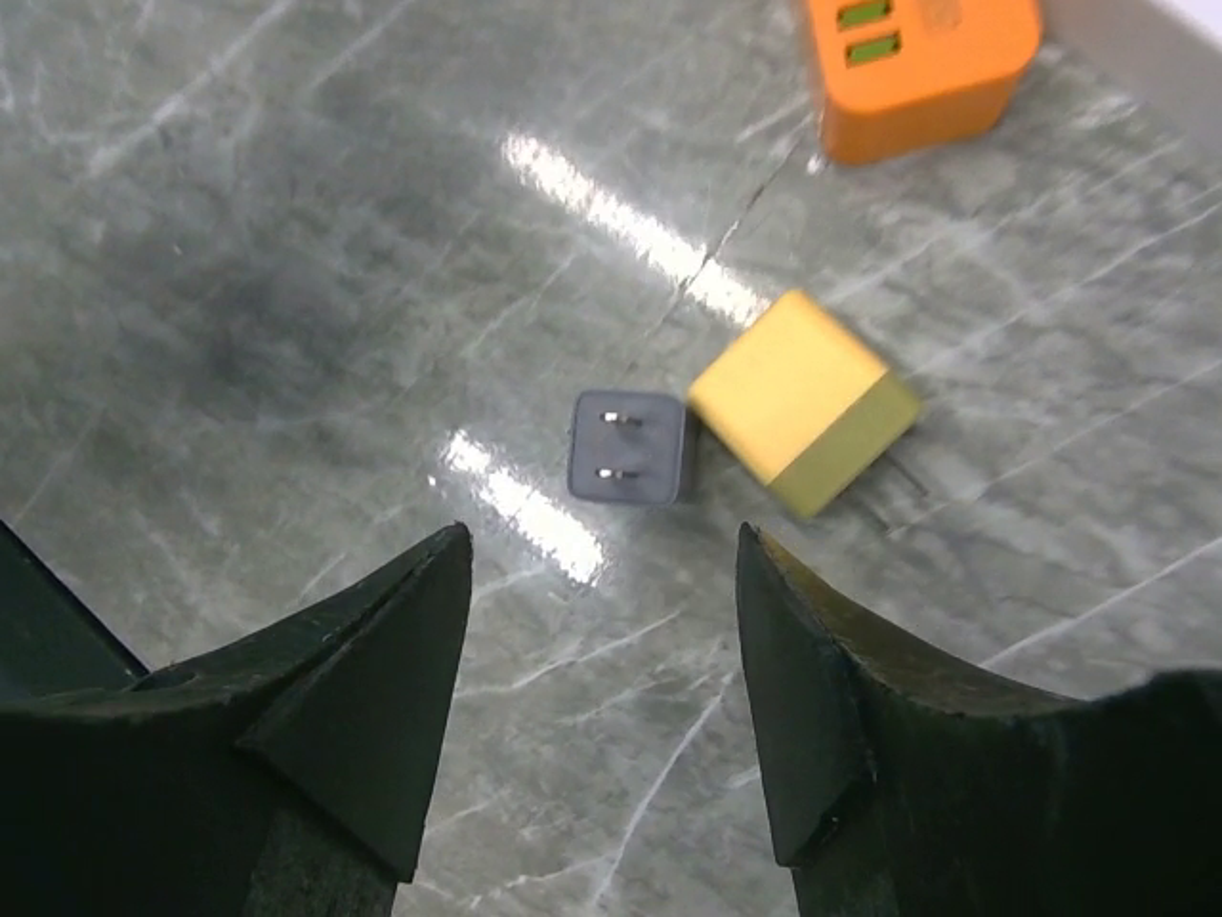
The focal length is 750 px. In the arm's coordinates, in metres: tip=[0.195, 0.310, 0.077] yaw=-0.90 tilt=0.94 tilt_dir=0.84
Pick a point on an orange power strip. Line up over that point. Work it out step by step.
Orange power strip: at (919, 75)
Going straight down, the gripper lands at: (663, 530)
Offset right in the image ≈ 0.067 m
Offset up in the image ≈ 0.109 m
Image right, in the arm's axes = (cos(yaw), sin(yaw)) = (cos(-0.90), sin(-0.90)) = (0.622, -0.783)
Image up, in the arm's axes = (-sin(yaw), cos(yaw)) = (0.783, 0.622)
Move = offset right × image right + offset up × image up = 0.067 × (0.622, -0.783) + 0.109 × (0.783, 0.622) = (0.127, 0.015) m
Goal = tip + move = (0.195, 0.310) + (0.127, 0.015) = (0.322, 0.325) m
Distance to move = √(0.127² + 0.015²) = 0.128 m
Lined up already (within 0.02 m)? 0.128 ≥ 0.02, so no
